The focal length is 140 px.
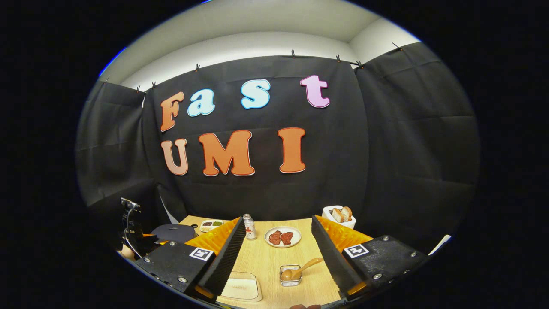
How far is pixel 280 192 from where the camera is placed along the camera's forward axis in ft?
2.81

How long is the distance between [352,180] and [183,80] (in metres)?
1.56

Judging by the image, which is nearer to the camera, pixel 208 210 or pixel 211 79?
pixel 211 79

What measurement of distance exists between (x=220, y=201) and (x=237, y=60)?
3.869 feet

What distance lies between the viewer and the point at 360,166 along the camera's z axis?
839 mm

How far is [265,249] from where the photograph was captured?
20.65 inches

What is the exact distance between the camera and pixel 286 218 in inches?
34.79

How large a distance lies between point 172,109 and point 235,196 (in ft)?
2.95

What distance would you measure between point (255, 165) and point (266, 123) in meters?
0.29

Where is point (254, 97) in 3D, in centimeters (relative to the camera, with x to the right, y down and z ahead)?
(-14.3, -42.7, 77.0)

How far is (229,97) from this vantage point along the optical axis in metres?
0.76

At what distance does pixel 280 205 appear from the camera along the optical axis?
0.87 meters

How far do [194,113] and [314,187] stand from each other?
100.5cm

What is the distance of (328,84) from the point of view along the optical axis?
2.531 feet

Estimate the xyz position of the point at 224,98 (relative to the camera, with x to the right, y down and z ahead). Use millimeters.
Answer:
(-344, -437, 763)

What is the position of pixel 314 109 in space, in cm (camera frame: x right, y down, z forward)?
(23.4, -34.4, 79.1)

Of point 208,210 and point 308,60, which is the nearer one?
point 308,60

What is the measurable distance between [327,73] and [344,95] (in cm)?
22.7

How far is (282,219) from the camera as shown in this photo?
2.902ft

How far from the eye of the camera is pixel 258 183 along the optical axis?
845mm
